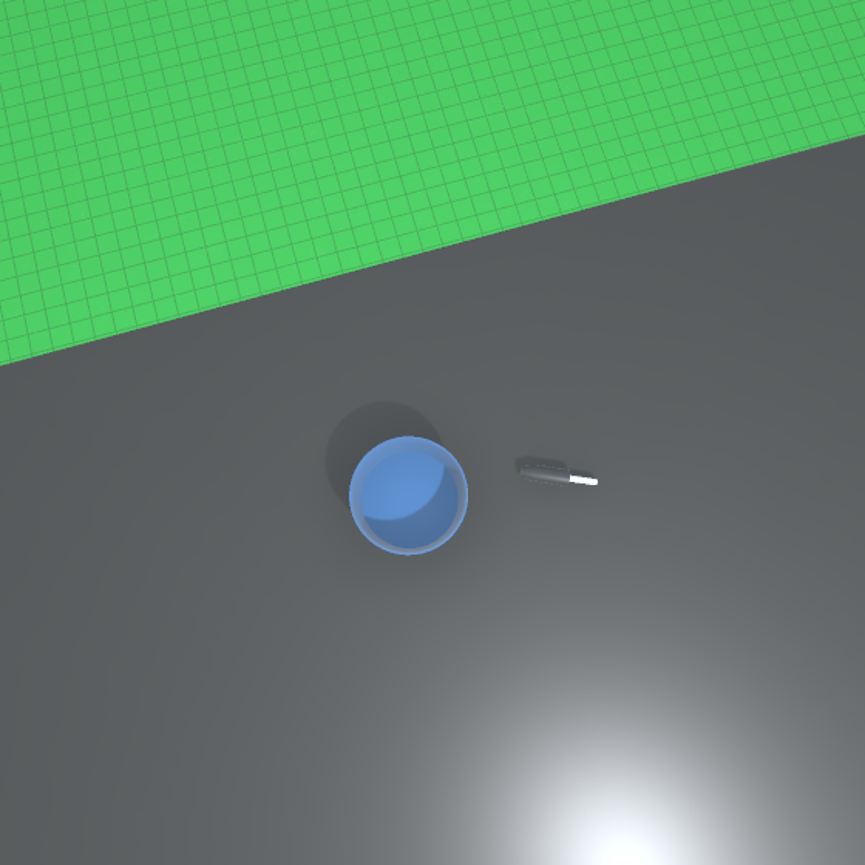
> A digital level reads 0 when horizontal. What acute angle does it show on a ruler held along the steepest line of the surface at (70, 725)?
About 0°
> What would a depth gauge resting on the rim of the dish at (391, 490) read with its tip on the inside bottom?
About 0.027 m
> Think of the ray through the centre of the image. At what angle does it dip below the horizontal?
About 79°
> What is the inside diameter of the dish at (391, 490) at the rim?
About 0.068 m
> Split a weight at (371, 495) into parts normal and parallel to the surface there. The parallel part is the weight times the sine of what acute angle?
About 1°
